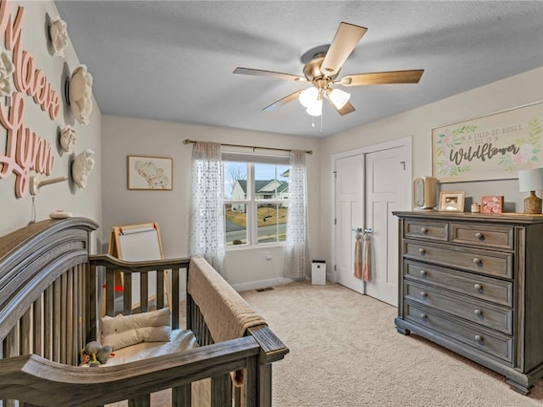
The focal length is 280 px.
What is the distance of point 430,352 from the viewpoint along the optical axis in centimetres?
243

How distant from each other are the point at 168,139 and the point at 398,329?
3351mm

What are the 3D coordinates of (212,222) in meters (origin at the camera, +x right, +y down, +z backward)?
(-0.79, 0.25, -3.64)

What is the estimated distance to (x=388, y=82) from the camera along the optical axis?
1767 mm

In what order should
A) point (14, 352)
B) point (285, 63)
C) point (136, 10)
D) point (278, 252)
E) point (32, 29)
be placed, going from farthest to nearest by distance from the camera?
point (278, 252) > point (285, 63) > point (136, 10) > point (32, 29) > point (14, 352)

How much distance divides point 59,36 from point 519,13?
2.35 meters

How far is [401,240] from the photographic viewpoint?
9.19ft

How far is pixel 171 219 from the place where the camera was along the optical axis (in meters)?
3.50

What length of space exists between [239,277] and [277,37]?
3.16 meters

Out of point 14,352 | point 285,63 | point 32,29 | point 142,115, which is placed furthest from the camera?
point 142,115

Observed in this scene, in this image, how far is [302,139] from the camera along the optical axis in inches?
174

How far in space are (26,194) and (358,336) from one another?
2756 millimetres

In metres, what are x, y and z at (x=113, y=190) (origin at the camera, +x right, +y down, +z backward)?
(-1.86, -0.15, -3.20)

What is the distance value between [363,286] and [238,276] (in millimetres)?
1752

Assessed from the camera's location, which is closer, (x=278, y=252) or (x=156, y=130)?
(x=156, y=130)

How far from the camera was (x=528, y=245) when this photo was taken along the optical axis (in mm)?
1962

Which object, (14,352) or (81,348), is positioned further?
(81,348)

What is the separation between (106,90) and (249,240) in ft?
8.38

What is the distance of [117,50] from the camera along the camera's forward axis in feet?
5.87

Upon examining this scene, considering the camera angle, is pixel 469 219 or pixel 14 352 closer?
pixel 14 352

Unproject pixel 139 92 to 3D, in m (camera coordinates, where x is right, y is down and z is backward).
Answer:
(-1.22, -1.02, -2.50)

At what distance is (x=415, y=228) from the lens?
2657 mm

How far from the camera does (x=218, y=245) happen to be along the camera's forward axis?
3674mm
